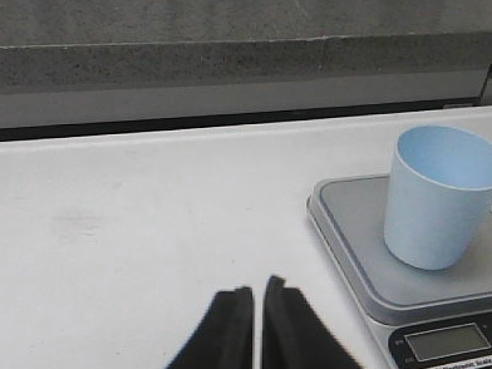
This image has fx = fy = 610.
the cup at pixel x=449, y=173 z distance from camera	44.7 centimetres
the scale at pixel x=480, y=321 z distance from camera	42.5 centimetres
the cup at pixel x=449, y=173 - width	6.5 centimetres
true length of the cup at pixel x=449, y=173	10.2 centimetres
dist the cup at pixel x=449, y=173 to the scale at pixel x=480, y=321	10.5 centimetres
